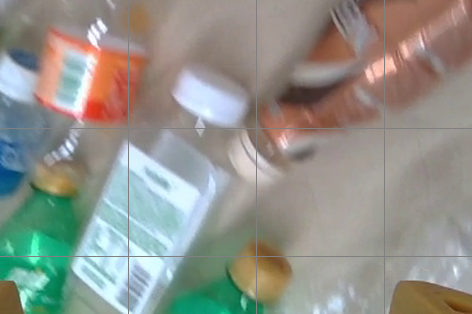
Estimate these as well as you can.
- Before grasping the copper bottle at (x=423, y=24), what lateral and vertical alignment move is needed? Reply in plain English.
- Approximately 84 millimeters to the right and 19 millimeters up.
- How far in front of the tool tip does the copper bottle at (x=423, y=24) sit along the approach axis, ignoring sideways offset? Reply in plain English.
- Something like 126 millimeters.
